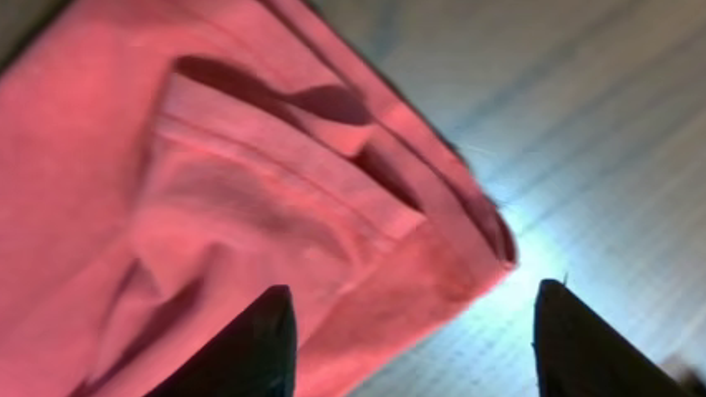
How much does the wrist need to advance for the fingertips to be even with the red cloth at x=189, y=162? 8.6 centimeters
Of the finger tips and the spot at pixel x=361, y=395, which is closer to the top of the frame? the finger tips
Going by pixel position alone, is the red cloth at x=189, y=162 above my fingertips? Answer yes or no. yes
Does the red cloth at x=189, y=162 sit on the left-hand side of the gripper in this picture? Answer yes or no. yes
